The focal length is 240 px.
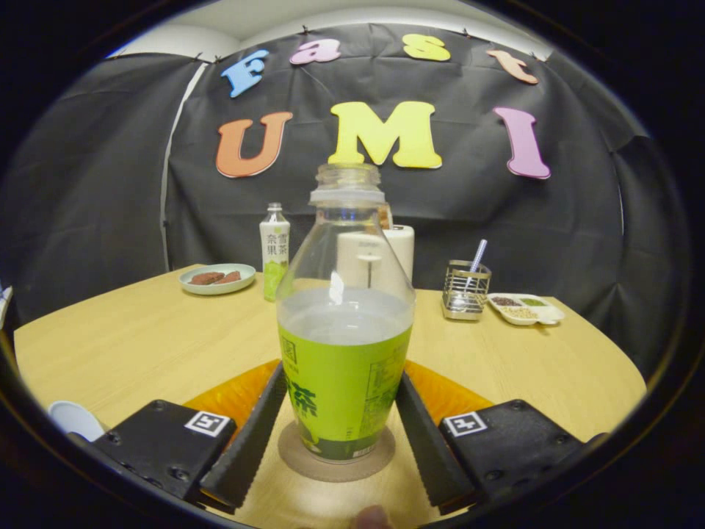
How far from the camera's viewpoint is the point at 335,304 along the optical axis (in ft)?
0.311

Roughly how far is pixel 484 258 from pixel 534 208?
24.5cm

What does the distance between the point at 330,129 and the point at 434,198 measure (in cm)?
40.8

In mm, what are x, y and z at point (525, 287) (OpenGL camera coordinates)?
(511, -74, -555)

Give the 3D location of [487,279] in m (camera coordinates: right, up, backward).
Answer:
(0.226, -0.028, -0.350)

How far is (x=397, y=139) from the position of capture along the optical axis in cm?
59.5

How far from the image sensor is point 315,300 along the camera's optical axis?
97 millimetres

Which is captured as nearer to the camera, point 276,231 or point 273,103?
point 276,231

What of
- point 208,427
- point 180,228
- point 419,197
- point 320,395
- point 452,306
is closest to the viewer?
point 208,427

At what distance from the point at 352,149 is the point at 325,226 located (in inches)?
25.24

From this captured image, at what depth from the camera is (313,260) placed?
10.4 centimetres

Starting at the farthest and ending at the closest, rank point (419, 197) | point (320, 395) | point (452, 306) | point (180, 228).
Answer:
point (180, 228) > point (419, 197) > point (452, 306) > point (320, 395)

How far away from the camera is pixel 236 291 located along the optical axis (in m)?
0.523

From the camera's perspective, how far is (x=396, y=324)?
0.322 ft

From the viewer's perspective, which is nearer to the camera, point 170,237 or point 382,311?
point 382,311

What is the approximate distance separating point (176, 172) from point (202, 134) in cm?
22.0

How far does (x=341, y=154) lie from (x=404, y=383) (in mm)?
694

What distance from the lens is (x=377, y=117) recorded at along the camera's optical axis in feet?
1.947

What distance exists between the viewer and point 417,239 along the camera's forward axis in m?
0.624

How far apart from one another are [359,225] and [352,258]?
18mm

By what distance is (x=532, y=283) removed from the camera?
544mm

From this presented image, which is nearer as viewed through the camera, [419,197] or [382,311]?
[382,311]

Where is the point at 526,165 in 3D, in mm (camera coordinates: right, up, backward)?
(509, 331, -483)
